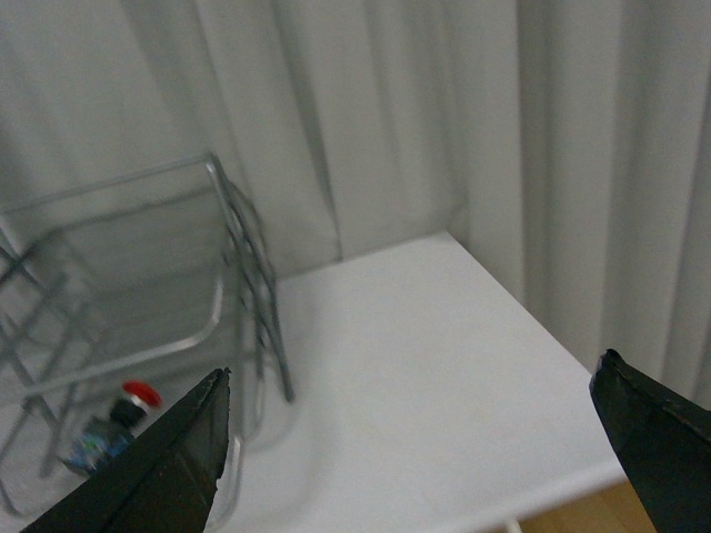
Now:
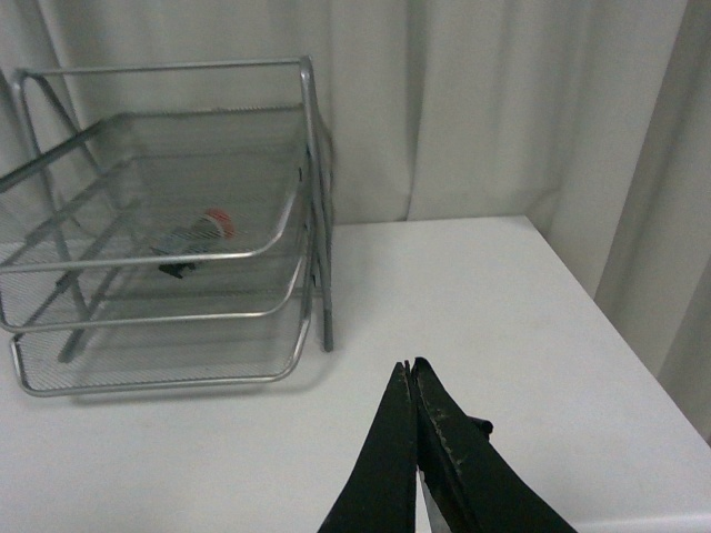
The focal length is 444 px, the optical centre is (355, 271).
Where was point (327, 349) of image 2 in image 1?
[289, 400]
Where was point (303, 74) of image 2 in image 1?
[210, 168]
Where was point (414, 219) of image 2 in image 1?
[347, 257]
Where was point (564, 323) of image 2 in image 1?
[491, 323]
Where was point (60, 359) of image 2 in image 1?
[40, 475]
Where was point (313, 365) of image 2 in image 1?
[279, 418]
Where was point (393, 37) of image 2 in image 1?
[285, 111]
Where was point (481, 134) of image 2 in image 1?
[385, 173]
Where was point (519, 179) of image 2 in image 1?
[429, 202]
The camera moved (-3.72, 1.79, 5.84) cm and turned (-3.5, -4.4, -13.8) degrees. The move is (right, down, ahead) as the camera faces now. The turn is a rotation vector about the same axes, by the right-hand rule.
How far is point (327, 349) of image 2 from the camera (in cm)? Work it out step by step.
Match in image 1: (289, 400)
Lens distortion: small
Without the rotation = (289, 400) rotated by (3.5, 4.4, 13.8) degrees = (299, 355)
Disparity in x = 299 - 327 = -28 px
Pixels from centre = 299 - 355 = -56 px
Depth = (focal length * move right - pixels from centre * move ahead) / disparity = (444 * (-3.72) - (-56) * 5.84) / (-28) = (-1651.68 - (-327.04)) / (-28) = -1324.64 / (-28) = 47.3 cm
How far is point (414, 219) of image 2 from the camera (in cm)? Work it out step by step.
Match in image 1: (347, 257)
Lens distortion: small
Without the rotation = (347, 257) rotated by (3.5, 4.4, 13.8) degrees = (388, 233)
Disparity in x = 388 - 414 = -26 px
Pixels from centre = 388 - 355 = 33 px
Depth = (focal length * move right - pixels from centre * move ahead) / disparity = (444 * (-3.72) - 33 * 5.84) / (-26) = (-1651.68 - 192.72) / (-26) = -1844.4 / (-26) = 70.9 cm
